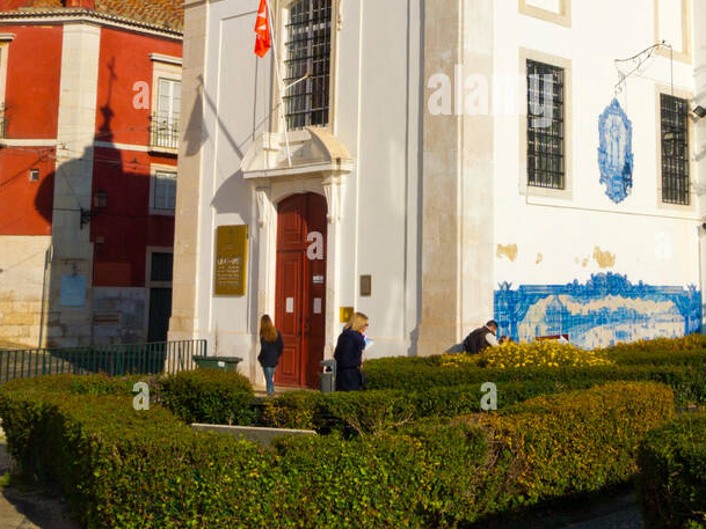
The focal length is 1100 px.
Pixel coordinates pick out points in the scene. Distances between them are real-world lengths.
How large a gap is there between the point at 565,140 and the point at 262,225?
19.9 feet

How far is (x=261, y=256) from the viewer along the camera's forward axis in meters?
21.7

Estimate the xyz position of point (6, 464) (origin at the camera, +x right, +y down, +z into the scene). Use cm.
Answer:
(-424, 244, 1462)

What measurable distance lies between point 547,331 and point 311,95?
6518mm

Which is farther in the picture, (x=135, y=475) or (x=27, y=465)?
(x=27, y=465)

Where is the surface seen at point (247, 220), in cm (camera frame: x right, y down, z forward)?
(-207, -89, 2227)

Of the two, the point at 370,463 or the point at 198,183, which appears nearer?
the point at 370,463

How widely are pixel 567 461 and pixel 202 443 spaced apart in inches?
135

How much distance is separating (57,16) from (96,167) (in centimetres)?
480

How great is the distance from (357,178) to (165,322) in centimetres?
1668

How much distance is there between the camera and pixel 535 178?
64.3 feet

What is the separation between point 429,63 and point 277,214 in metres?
4.68

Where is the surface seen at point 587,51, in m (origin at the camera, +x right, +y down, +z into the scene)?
(4.47, -4.08, 20.56)

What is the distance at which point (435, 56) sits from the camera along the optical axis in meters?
18.8

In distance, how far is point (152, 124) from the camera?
3608 cm

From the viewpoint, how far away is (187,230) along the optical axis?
23.4 meters

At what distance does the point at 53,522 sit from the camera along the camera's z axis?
1067 centimetres

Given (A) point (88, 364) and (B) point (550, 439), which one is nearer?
(B) point (550, 439)

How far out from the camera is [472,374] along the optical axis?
13579 millimetres

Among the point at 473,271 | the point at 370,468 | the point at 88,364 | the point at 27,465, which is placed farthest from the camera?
the point at 88,364

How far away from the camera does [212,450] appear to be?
8427 millimetres

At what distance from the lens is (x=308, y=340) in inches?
821

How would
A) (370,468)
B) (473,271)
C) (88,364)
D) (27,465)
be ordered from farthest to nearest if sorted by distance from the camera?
1. (88,364)
2. (473,271)
3. (27,465)
4. (370,468)
